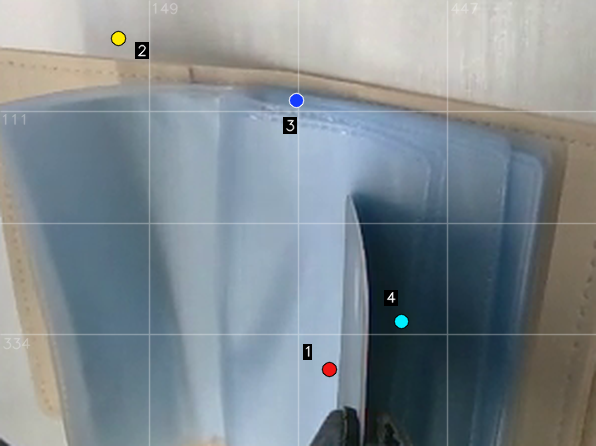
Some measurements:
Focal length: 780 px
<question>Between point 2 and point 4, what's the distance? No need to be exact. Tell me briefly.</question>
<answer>Looks like 12 cm.</answer>
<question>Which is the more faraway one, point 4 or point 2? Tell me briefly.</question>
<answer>Point 2 is further.</answer>
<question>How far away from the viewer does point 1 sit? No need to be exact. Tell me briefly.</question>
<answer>Somewhere near 17 cm.</answer>
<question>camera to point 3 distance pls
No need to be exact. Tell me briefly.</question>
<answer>Point 3 sits about 17 cm away.</answer>
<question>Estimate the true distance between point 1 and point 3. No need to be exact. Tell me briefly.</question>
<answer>About 6 cm.</answer>
